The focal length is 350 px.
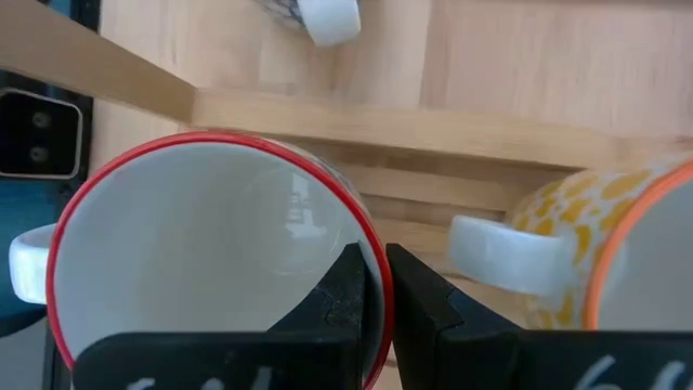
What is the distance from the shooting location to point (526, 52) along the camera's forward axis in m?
0.18

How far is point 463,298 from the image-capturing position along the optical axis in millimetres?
71

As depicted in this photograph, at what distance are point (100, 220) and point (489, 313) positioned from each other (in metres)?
0.10

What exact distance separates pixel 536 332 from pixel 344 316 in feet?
0.11

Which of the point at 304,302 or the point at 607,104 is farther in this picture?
the point at 607,104

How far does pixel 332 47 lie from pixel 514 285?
153 millimetres

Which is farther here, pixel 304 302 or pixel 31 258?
pixel 31 258

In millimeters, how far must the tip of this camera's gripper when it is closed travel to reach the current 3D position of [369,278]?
21

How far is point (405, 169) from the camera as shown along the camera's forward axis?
187 millimetres

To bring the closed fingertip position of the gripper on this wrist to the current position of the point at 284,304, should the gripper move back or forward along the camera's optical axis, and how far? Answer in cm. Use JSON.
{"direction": "forward", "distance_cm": 2.5}

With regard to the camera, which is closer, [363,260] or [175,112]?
[363,260]

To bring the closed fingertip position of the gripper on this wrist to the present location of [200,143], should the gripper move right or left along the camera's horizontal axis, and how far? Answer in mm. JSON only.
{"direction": "left", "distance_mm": 47}

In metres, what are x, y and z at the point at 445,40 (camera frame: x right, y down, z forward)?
(0.053, -0.082, 0.185)

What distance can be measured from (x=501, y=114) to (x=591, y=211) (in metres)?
0.10

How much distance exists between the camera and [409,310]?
0.258ft

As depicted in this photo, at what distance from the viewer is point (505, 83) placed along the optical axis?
182 millimetres

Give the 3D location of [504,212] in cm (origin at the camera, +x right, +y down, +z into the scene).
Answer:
(8.2, 0.8, 18.2)

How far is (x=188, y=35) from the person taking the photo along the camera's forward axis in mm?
201

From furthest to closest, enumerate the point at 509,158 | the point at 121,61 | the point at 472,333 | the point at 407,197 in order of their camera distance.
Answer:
the point at 407,197 → the point at 509,158 → the point at 121,61 → the point at 472,333

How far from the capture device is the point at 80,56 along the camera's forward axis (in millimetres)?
108

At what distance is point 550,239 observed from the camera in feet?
0.30

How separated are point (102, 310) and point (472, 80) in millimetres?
184

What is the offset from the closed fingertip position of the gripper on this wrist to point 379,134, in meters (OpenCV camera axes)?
(0.006, -0.048, 0.056)

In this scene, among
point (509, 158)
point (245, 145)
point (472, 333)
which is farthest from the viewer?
point (509, 158)

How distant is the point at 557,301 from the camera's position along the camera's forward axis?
0.09 m

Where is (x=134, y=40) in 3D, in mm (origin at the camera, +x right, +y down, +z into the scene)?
(-123, -92, 204)

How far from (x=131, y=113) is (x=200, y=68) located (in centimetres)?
4.9
